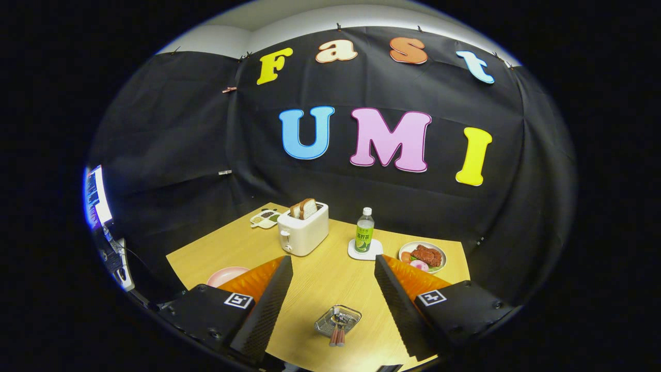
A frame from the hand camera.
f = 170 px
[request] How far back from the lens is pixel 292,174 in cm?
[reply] Roughly 94.0 centimetres.
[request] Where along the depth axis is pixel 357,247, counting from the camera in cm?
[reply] Roughly 61.8 centimetres.
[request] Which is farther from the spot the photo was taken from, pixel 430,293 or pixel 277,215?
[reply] Pixel 277,215.
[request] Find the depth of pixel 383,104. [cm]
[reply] Roughly 61.0 centimetres.
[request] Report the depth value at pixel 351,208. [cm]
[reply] Roughly 87.2 centimetres.
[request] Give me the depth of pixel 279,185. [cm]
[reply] Roughly 101.4 centimetres.
